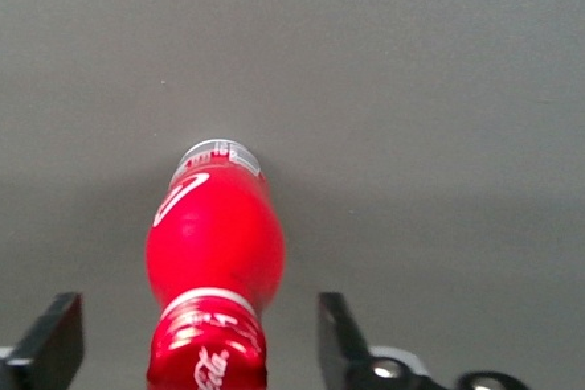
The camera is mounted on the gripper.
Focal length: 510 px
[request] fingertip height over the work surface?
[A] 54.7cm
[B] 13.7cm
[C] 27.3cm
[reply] [B] 13.7cm
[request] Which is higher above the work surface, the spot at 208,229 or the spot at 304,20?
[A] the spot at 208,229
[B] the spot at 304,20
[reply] [A] the spot at 208,229
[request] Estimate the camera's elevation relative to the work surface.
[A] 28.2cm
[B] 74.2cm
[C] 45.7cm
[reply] [A] 28.2cm
